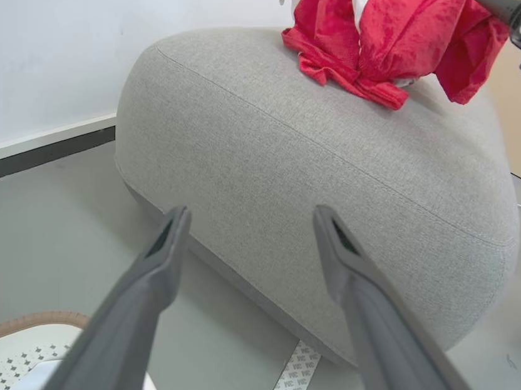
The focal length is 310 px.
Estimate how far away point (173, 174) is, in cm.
42.5
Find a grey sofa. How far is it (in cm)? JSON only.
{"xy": [312, 159], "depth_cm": 33.1}
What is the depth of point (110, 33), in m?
0.59
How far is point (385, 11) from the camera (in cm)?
34.2
